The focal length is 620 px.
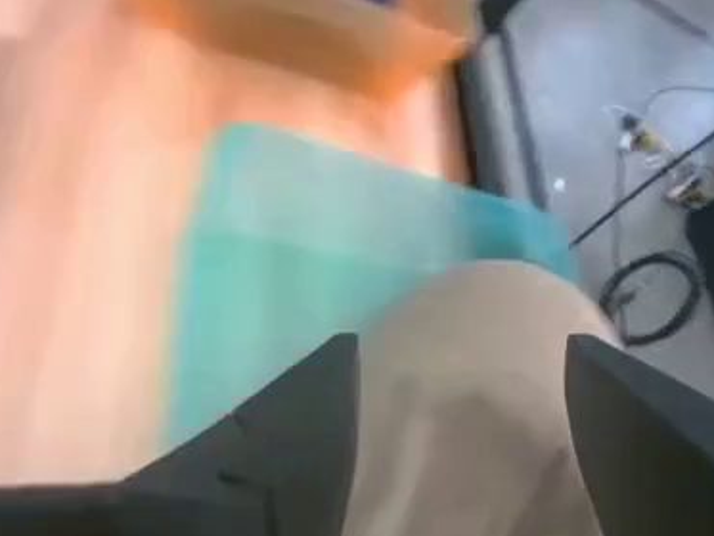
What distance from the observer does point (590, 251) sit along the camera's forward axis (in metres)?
1.883

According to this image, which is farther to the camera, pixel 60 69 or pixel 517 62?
pixel 517 62

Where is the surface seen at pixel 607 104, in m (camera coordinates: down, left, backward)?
(-0.642, -0.985, -2.335)

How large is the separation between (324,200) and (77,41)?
0.138m

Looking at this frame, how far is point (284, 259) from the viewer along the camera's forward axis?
307 millimetres

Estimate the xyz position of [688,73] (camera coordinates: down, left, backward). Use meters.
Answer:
(-0.949, -1.617, -2.859)

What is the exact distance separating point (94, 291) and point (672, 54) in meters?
3.258

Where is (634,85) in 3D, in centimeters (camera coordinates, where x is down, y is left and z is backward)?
(-77.5, -117.7, -250.9)

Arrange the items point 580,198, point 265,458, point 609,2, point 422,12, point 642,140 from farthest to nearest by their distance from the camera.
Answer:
point 609,2 → point 642,140 → point 580,198 → point 422,12 → point 265,458

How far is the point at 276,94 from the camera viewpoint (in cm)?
34.7

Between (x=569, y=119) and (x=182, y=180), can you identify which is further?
(x=569, y=119)

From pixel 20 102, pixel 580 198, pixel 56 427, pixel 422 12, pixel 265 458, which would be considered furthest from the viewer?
pixel 580 198

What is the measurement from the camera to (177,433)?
0.251m

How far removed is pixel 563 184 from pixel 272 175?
185.4 cm

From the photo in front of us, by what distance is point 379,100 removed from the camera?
386 mm

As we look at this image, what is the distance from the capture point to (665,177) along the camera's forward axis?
90.93 inches

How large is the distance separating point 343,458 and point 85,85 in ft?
0.859

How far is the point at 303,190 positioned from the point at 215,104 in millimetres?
79

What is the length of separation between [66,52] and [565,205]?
180.7 centimetres

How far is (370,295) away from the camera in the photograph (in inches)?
12.70

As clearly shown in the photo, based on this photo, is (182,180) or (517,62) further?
(517,62)

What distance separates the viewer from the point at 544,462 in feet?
0.579

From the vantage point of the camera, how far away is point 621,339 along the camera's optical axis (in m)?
1.739
